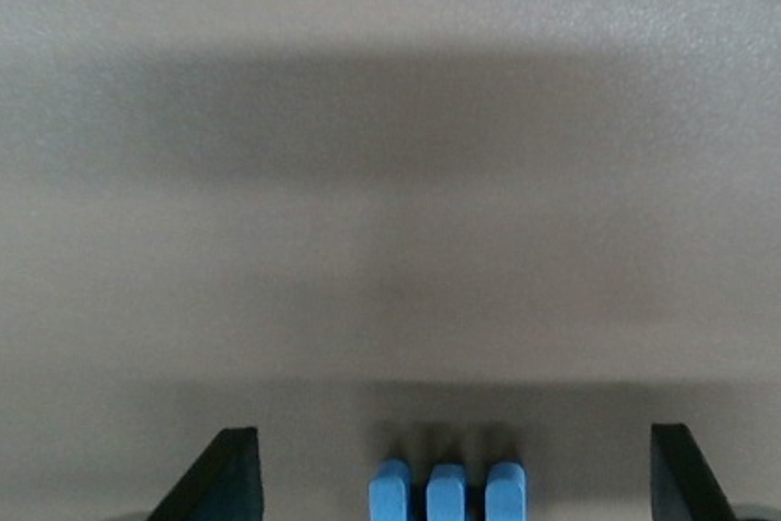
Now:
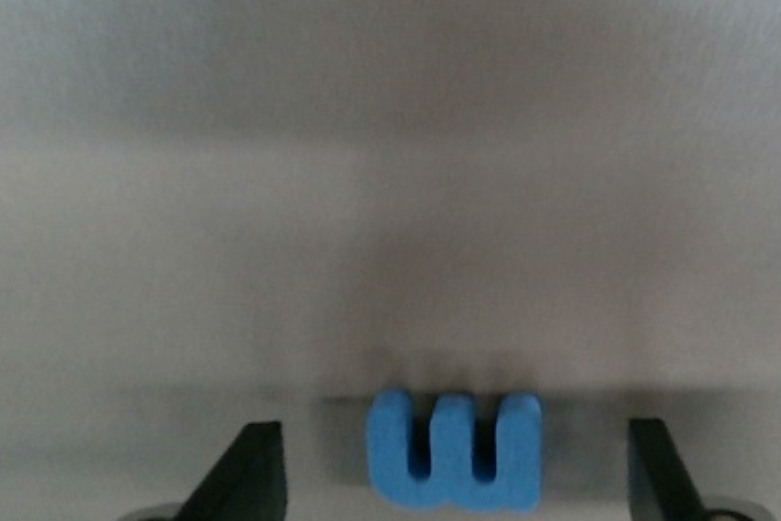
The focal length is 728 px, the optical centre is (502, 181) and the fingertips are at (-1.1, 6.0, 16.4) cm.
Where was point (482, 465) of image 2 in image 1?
out of view
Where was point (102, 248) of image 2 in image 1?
[121, 285]
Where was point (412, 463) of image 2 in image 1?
out of view
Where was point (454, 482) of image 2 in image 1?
out of view
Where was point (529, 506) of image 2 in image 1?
out of view
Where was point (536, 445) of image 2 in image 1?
[522, 508]
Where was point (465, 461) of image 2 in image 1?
out of view
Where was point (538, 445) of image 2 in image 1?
[523, 507]
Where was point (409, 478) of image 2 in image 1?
out of view
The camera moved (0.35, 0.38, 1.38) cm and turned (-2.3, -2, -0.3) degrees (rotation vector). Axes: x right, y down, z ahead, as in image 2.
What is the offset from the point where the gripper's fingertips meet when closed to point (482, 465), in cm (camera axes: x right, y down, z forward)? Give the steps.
In image 1: out of view, so can't triangulate
Estimated depth ~ 15.3 cm
Right of the camera = (x - centre x) * depth / focal length = (482 - 502) * 15.3 / 728 = -0.4 cm
Down from the camera = (y - centre y) * depth / focal length = (465 - 181) * 15.3 / 728 = 6.0 cm
Offset = (right, down, depth) - fingertips = (-0.4, 6.0, 15.3) - (-1.1, 6.0, 16.4) = (0.7, 0.0, -1.1) cm
Between the fingers? yes
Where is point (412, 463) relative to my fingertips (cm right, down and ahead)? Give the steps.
In image 1: out of view, so can't triangulate
Estimated depth ~ 15.2 cm
Right of the camera = (x - centre x) * depth / focal length = (412 - 502) * 15.2 / 728 = -1.9 cm
Down from the camera = (y - centre y) * depth / focal length = (463 - 181) * 15.2 / 728 = 5.9 cm
Offset = (right, down, depth) - fingertips = (-1.9, 5.9, 15.2) - (-1.1, 6.0, 16.4) = (-0.8, -0.1, -1.2) cm
Between the fingers? yes
